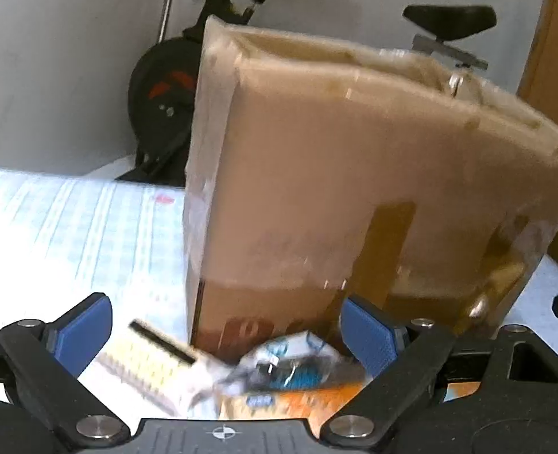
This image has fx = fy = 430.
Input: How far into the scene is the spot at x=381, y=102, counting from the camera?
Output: 22.0 cm.
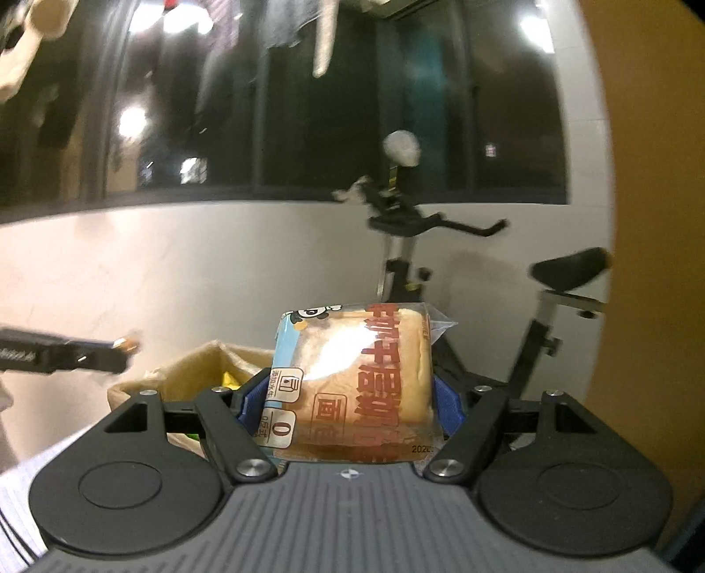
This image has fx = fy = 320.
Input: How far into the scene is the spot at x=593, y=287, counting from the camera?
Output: 75.1 cm.
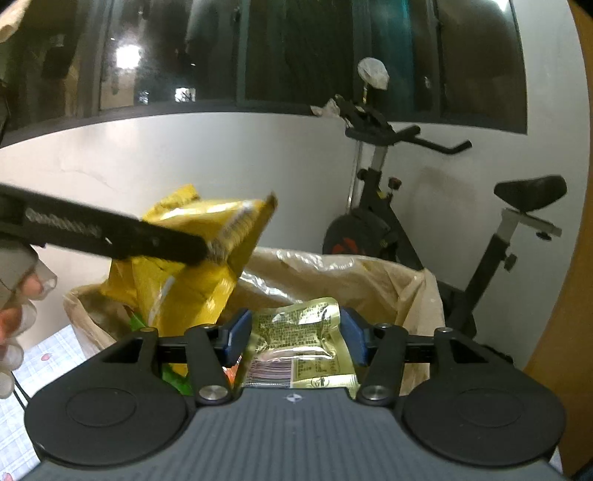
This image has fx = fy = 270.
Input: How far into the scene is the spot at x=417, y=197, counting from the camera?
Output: 119.7 cm.
